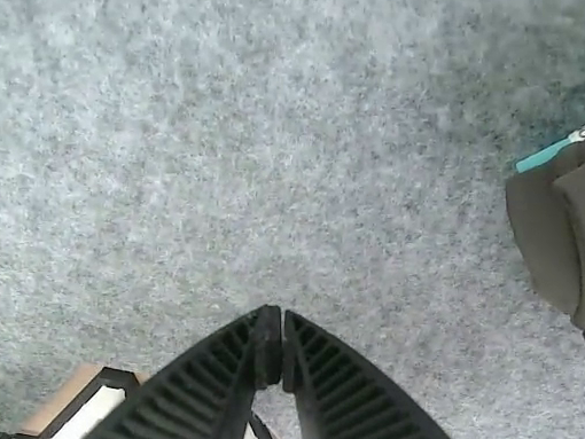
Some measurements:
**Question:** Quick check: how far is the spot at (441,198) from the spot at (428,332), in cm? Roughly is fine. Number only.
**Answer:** 6

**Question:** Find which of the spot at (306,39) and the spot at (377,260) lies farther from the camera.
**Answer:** spot at (377,260)

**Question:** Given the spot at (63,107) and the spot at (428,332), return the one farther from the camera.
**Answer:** spot at (428,332)

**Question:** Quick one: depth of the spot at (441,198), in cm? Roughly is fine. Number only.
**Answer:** 19

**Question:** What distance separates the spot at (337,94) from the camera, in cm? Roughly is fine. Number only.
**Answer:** 18

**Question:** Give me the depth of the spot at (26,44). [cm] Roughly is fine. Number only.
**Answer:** 18

